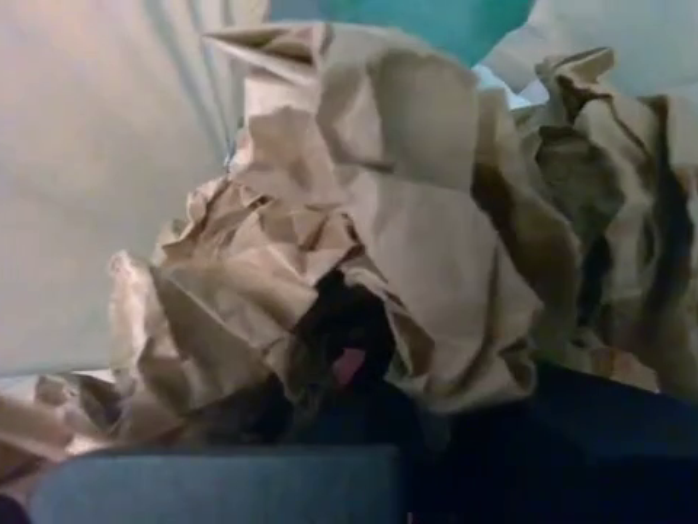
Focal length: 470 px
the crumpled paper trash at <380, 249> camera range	7.0 cm
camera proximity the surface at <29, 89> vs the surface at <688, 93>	the surface at <688, 93>
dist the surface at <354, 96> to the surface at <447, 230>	2.5 cm
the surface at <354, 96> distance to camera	7.3 cm
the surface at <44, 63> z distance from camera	21.8 cm
